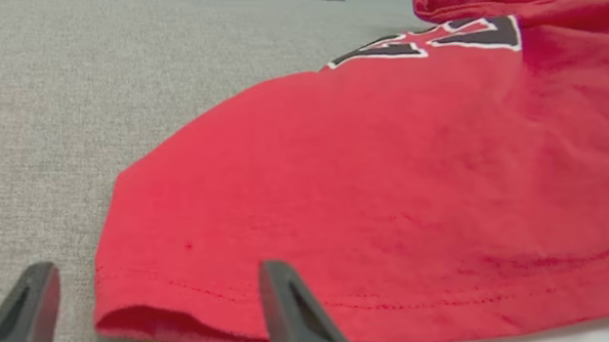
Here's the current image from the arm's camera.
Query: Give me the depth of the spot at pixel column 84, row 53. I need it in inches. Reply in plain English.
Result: From where the picture was taken, the spot at pixel column 84, row 53 is about 10.3 in away.
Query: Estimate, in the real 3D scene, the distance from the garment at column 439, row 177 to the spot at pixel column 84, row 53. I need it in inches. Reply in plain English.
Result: The distance from the garment at column 439, row 177 to the spot at pixel column 84, row 53 is 7.4 in.
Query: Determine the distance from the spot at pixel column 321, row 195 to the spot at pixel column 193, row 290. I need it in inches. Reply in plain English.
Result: From the spot at pixel column 321, row 195 to the spot at pixel column 193, row 290 it is 2.5 in.
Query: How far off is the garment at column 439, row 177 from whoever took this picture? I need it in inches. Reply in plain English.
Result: In this image, the depth of the garment at column 439, row 177 is roughly 8.1 in.
